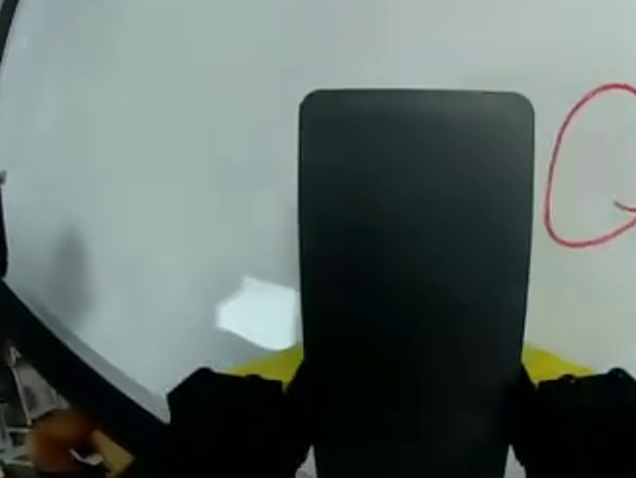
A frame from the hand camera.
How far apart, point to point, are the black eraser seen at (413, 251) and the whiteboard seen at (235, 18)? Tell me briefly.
Roughly 13.8 centimetres in a straight line.
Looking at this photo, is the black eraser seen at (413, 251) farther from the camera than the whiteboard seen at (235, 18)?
no
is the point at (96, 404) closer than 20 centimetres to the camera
no
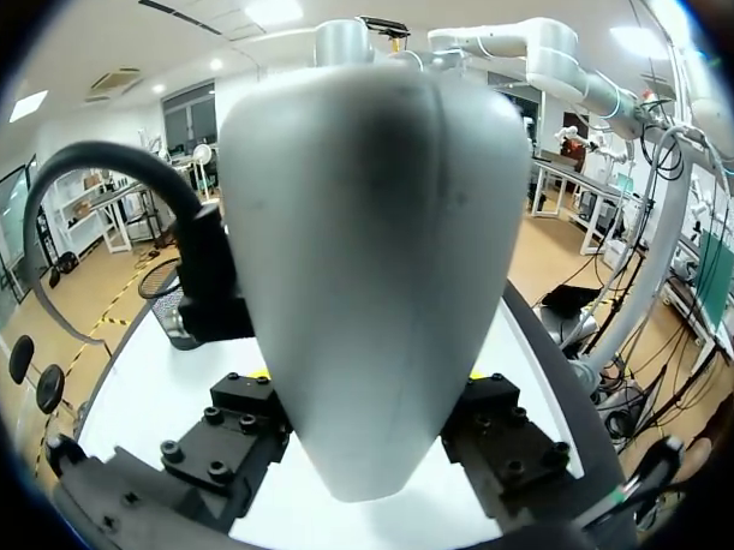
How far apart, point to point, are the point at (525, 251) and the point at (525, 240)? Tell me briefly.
Roughly 26.0 centimetres in a straight line.
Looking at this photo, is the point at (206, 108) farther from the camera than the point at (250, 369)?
yes
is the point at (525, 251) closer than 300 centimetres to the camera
yes
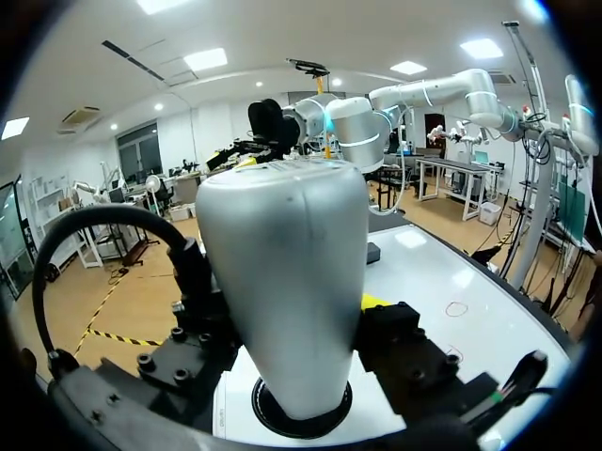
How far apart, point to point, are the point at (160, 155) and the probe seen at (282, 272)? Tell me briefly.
Roughly 579.0 centimetres in a straight line.
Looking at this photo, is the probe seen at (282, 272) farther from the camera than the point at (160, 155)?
no
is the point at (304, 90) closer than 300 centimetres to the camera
no
